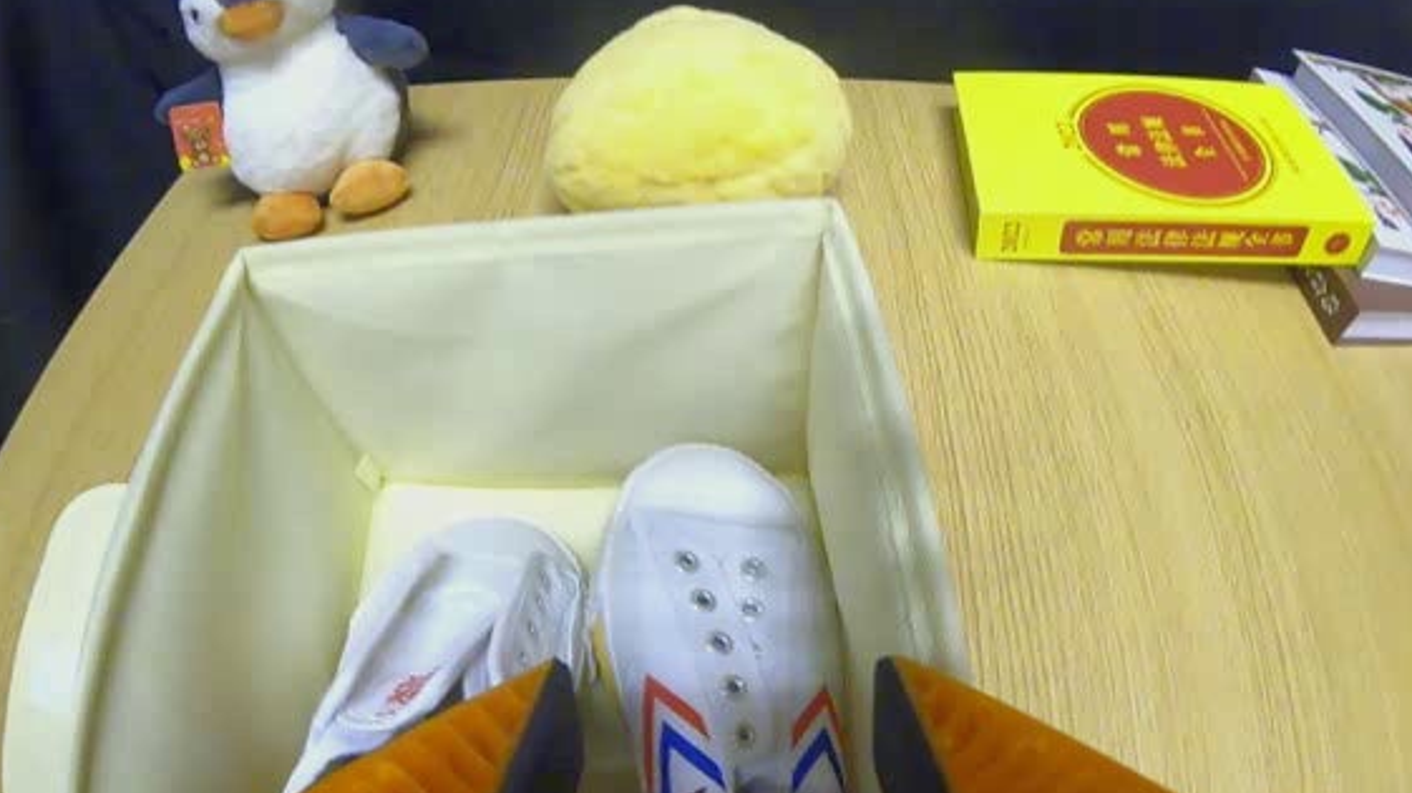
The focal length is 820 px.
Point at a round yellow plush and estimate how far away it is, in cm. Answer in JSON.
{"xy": [698, 112], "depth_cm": 38.8}
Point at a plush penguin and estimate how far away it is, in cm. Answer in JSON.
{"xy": [293, 71], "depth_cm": 43.0}
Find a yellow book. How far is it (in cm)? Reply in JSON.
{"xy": [1148, 167], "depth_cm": 44.0}
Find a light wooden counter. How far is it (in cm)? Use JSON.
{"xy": [1249, 537], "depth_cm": 32.1}
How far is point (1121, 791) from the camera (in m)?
0.086
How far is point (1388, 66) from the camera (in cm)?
55.9
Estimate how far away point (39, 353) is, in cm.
70.7
